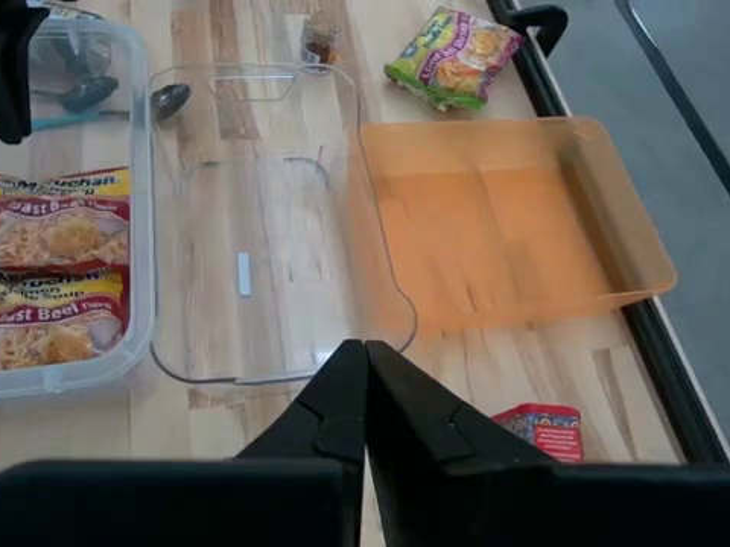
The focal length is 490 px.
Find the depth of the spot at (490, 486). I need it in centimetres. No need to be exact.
About 5 cm.

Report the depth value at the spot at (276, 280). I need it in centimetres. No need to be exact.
Maybe 43 cm.

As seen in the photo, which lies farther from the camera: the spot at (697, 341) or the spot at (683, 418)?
Probably the spot at (697, 341).

